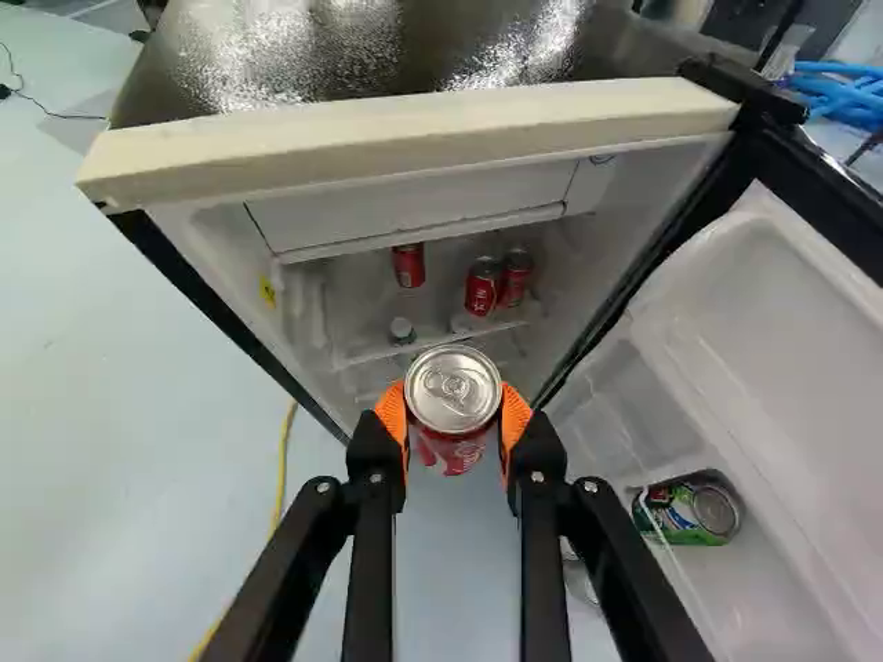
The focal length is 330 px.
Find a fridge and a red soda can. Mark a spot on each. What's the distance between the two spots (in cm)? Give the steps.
Fridge: pixel (694, 331), depth ≈ 33.0 cm
Red soda can: pixel (483, 282), depth ≈ 54.2 cm
Gap across the image ≈ 21.3 cm
Depth gap = 54.2 - 33.0 = 21.2 cm
Total distance = √(gap across the image² + depth gap²) = √(21.3² + 21.2²) = 30.1 cm
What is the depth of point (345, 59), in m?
0.254
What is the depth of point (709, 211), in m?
0.295
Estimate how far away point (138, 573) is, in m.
0.702
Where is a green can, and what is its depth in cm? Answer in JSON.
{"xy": [694, 510], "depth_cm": 34.3}
